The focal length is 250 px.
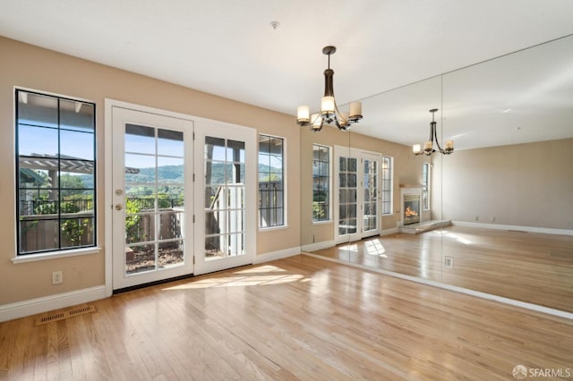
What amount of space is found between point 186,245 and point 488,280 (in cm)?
382

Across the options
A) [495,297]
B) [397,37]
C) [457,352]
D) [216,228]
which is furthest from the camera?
[216,228]

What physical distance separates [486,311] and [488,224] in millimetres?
1024

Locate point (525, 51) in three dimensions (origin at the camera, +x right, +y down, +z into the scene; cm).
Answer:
(247, -144, 260)

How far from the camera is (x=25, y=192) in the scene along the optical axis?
254 cm

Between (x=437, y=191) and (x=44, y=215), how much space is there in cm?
458

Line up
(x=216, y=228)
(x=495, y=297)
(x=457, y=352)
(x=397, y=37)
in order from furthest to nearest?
1. (x=216, y=228)
2. (x=495, y=297)
3. (x=397, y=37)
4. (x=457, y=352)

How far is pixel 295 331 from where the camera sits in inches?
86.7

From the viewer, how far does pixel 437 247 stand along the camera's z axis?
3.33 m

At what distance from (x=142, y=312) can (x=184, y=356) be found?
0.97 meters

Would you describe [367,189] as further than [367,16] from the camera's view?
Yes

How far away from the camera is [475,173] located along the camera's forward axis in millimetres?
3096

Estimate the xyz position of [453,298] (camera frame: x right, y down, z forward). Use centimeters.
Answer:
(193, 125, 290)

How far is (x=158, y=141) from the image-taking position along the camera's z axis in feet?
10.9

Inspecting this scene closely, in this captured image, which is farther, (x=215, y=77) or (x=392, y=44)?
(x=215, y=77)

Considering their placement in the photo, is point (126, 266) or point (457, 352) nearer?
point (457, 352)

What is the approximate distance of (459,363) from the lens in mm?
1773

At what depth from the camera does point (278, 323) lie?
234 cm

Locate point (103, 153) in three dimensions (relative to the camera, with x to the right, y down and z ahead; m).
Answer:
(-2.11, -0.43, 2.90)

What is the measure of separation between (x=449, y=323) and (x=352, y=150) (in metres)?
2.96

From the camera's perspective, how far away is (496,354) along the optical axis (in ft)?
6.13

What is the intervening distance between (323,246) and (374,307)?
7.43ft

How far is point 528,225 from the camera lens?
2809 millimetres
